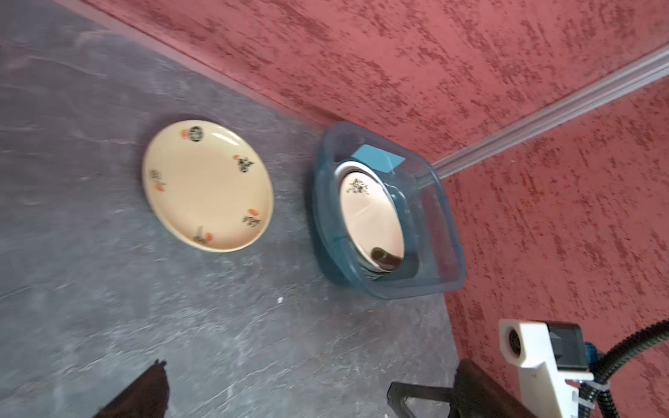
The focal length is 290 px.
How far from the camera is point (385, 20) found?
399 mm

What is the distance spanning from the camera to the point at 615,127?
1.939 feet

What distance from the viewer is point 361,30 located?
1.338 ft

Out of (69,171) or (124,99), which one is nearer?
(69,171)

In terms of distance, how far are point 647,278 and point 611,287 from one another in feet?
0.155

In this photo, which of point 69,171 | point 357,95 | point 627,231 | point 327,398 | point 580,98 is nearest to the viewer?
point 69,171

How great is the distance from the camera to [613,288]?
1.818ft

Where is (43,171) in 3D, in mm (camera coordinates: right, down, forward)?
(-250, -30, 231)

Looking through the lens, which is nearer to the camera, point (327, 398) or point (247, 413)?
point (247, 413)

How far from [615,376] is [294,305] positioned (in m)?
0.573

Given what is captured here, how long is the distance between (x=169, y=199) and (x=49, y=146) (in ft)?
0.343

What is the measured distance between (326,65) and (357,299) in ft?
1.125

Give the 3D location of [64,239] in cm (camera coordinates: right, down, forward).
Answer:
(-22.6, 2.3, 22.7)

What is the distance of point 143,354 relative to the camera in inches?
9.50

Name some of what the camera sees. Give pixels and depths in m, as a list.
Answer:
- light blue label (378, 160): 0.560 m

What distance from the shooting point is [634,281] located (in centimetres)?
54.0

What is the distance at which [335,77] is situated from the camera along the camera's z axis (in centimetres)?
47.6

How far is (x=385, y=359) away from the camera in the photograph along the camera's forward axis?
1.523 ft
